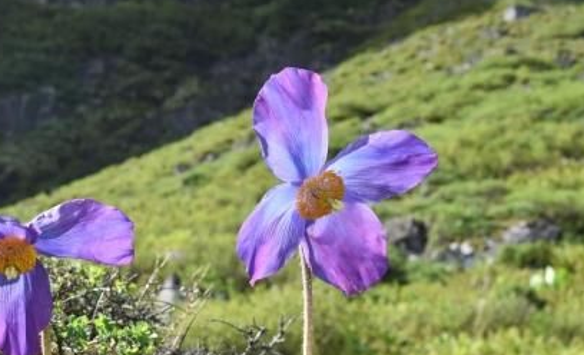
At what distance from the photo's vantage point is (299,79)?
1426 millimetres

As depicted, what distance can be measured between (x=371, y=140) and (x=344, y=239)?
0.15 m

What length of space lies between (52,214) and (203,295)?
165 cm

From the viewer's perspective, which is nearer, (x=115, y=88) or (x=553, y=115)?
(x=553, y=115)

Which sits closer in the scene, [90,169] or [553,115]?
[553,115]

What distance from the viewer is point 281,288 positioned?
9.83 metres

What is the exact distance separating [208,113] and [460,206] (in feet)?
87.8

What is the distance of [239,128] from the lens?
98.9ft

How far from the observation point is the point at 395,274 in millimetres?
11004

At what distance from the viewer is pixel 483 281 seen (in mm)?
9929

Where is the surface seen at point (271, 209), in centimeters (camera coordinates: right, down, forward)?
(-3, 5, 143)

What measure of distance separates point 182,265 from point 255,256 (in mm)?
10021

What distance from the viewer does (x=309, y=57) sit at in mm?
44624

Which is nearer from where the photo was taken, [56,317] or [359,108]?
[56,317]

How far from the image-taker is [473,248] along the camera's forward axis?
12.2 meters

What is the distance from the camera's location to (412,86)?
100 feet

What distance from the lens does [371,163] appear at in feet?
4.76

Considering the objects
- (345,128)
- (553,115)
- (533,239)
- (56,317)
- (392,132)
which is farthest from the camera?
(345,128)

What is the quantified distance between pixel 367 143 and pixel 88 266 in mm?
1762

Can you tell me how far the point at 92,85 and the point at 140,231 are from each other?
90.9 feet

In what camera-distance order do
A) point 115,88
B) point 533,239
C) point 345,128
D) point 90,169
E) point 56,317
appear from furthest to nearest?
point 115,88 > point 90,169 > point 345,128 > point 533,239 > point 56,317

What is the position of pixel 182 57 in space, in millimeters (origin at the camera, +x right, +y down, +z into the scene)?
(-5211, -5685, 45357)

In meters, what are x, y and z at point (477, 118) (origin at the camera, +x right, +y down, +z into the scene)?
(4.39, -1.40, 22.87)
